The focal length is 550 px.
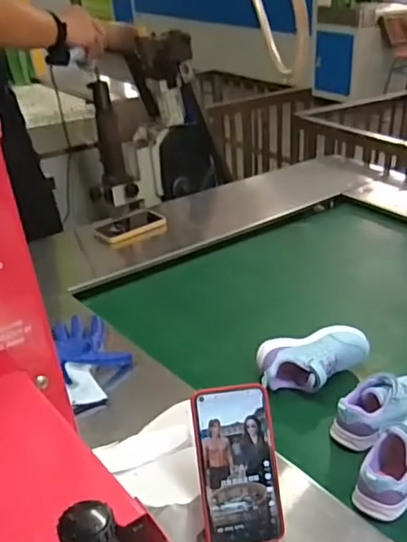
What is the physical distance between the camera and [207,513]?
51.6cm

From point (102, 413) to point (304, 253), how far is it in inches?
25.64

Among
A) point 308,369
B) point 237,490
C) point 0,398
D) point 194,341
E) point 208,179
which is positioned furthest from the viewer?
point 208,179

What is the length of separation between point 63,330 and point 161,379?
0.20 meters

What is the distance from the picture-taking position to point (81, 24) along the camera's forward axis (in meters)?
1.38

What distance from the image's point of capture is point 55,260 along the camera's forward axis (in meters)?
1.54

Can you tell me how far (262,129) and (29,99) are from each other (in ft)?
2.96

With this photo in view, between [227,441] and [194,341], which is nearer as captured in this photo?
[227,441]

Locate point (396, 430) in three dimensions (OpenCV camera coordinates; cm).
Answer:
(22.9, 18.9, 60.9)

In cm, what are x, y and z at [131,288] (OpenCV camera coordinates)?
(-13.3, 4.4, 112.3)

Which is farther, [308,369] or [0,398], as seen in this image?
[308,369]

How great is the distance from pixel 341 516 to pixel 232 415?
0.18 meters

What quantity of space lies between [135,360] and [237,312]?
0.27 metres

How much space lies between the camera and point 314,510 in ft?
1.93

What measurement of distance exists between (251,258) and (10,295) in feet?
2.91

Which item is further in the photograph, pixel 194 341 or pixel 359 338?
pixel 194 341

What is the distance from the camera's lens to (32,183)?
57.36 inches

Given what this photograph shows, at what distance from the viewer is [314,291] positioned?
1117 mm

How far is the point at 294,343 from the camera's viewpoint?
0.82 m

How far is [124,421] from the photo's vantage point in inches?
29.12

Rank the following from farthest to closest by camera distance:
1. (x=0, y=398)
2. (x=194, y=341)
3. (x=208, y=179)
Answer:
(x=208, y=179)
(x=194, y=341)
(x=0, y=398)

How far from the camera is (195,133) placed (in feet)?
5.45

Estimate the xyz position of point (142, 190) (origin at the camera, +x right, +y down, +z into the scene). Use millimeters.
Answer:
(-158, -207, 1662)
